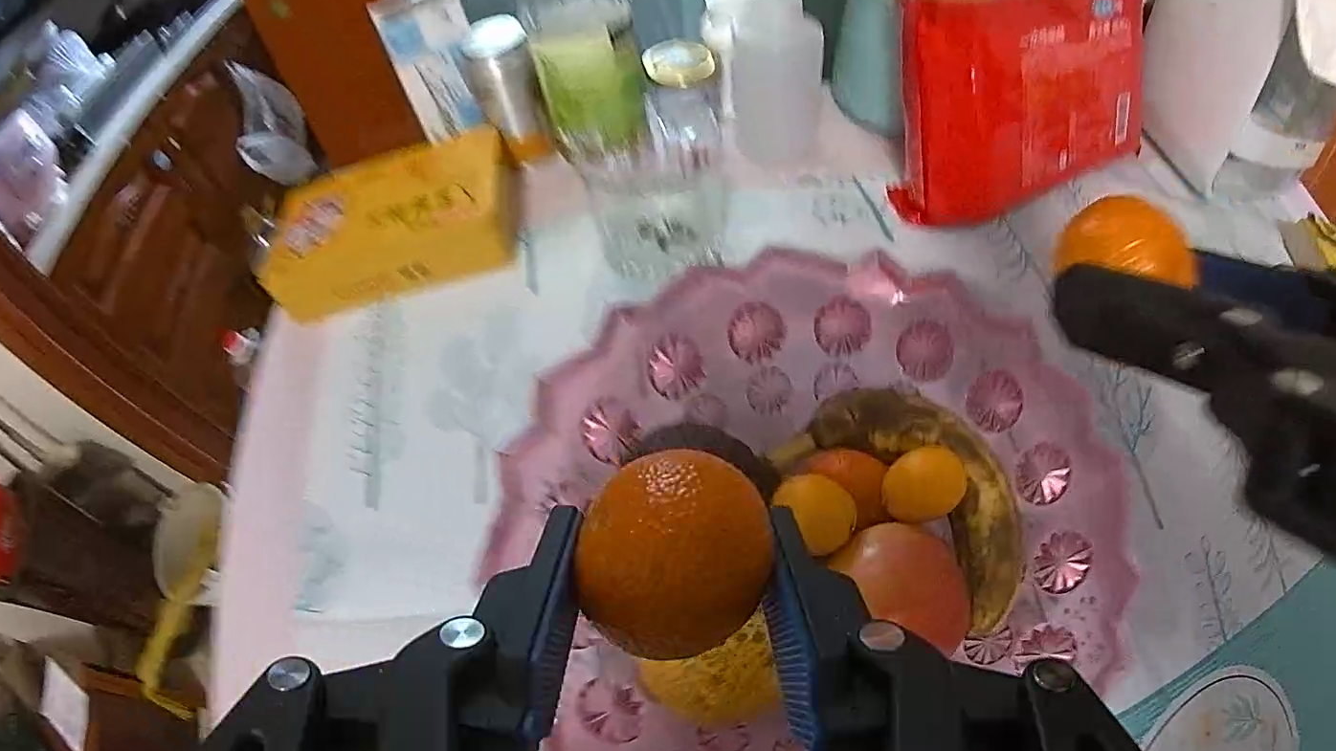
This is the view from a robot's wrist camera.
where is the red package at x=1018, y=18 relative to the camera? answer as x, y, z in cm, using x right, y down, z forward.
[21.3, -21.4, 25.5]

